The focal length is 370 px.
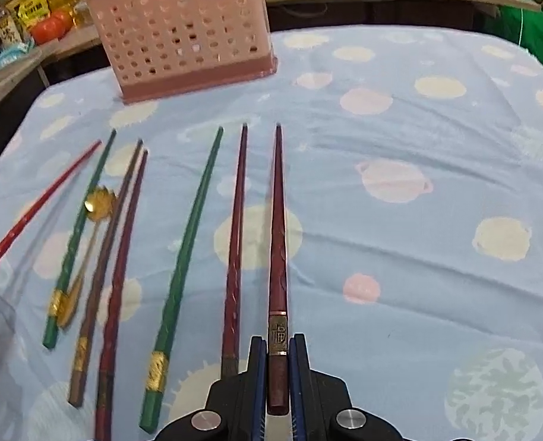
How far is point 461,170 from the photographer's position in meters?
0.233

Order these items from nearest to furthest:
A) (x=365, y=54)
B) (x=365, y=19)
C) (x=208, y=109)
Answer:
(x=208, y=109)
(x=365, y=54)
(x=365, y=19)

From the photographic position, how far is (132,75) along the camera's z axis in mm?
385

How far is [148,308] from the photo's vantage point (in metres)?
0.197

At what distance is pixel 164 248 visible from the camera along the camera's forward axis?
227 millimetres

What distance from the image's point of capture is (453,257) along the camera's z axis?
18.6cm

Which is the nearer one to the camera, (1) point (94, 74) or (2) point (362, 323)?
(2) point (362, 323)

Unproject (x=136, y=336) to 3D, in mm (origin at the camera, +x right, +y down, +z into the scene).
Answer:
(-74, 62, 185)

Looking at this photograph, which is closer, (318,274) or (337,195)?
(318,274)

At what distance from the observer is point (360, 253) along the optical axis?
0.654 ft

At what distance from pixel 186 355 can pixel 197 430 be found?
116 mm

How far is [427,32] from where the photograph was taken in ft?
1.463

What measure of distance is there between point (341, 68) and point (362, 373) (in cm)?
32.1

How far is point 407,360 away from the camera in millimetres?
152

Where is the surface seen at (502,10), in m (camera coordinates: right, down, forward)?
(0.583, -0.562, 0.696)

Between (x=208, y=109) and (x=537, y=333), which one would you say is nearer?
(x=537, y=333)

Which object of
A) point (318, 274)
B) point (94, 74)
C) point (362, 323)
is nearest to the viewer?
point (362, 323)

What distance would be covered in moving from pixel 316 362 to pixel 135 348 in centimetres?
9.7

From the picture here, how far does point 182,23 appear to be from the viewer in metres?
0.337

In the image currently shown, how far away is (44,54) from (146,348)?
0.710 metres

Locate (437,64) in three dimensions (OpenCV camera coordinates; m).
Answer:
(0.183, -0.180, 0.358)

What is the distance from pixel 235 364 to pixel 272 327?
1.75 inches

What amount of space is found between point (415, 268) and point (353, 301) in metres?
0.039
